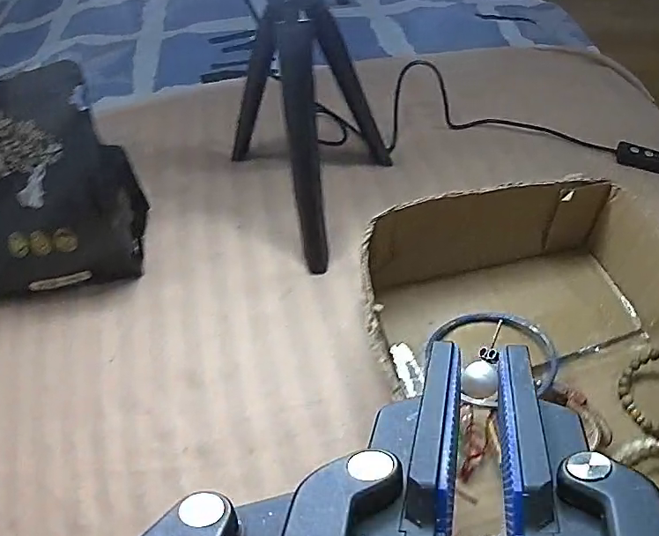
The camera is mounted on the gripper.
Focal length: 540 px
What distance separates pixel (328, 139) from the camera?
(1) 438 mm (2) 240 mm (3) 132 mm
1
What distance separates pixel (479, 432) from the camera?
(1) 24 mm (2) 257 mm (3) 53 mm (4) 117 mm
2
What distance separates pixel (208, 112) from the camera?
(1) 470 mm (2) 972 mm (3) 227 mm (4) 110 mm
1
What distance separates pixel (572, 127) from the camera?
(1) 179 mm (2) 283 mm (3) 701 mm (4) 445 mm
4
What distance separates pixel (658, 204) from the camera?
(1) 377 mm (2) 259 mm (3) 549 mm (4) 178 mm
1
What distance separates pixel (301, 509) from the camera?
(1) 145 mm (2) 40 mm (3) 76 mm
3
